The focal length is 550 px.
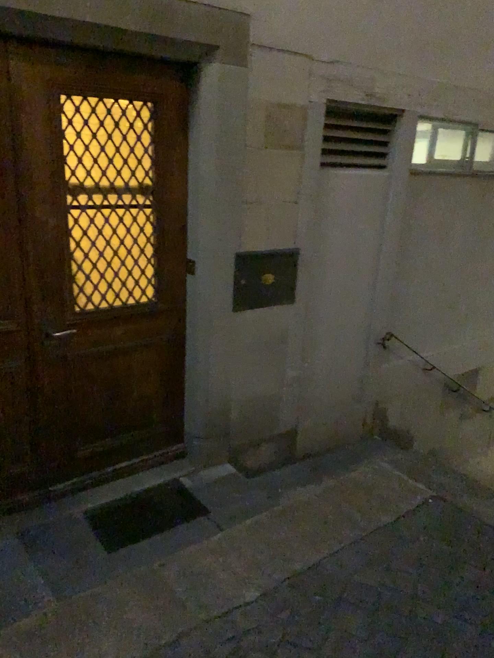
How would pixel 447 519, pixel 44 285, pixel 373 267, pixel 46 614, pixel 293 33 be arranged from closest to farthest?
pixel 46 614, pixel 447 519, pixel 44 285, pixel 293 33, pixel 373 267

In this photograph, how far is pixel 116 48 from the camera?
97.5 inches

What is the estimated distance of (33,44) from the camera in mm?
2340

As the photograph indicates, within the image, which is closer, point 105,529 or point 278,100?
point 105,529

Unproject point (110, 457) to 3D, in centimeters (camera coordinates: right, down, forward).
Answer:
(-78, 78, 316)

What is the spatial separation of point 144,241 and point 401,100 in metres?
1.97

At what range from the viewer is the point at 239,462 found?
355cm

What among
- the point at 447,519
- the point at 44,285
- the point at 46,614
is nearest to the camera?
the point at 46,614

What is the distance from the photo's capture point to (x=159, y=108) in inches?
109

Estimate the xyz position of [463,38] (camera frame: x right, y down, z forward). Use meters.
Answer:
(1.49, -1.95, 3.76)

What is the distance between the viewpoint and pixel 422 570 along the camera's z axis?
6.35 feet

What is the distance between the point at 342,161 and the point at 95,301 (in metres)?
1.79

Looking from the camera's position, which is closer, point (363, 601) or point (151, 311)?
point (363, 601)

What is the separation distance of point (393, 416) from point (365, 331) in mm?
964

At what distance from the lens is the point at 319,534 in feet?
6.86

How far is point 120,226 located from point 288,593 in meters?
1.90

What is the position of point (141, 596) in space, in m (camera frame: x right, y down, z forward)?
(-0.33, 0.86, 1.72)

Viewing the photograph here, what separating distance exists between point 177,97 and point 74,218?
819 mm

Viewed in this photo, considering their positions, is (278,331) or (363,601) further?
(278,331)

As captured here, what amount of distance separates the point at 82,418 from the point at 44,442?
0.23 metres

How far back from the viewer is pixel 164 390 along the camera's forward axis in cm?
327

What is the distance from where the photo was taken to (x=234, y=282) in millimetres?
3156

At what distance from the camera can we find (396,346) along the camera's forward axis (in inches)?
171
